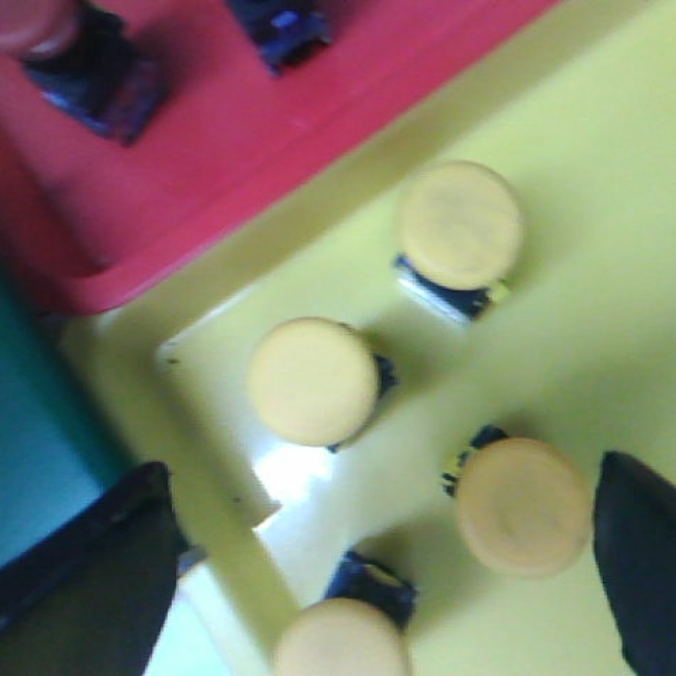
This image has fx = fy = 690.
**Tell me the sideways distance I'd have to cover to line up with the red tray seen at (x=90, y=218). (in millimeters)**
Left 125 mm.

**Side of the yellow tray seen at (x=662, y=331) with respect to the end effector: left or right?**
Right.

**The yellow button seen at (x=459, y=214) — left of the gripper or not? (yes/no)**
No.

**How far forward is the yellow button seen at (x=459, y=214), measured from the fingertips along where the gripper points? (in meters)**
About 0.107 m.

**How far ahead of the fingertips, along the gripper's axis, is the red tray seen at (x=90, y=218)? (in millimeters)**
About 188 mm.

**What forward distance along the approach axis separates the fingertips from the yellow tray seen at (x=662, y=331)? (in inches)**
About 6.1 in.

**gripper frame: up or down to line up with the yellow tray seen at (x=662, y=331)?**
Down.

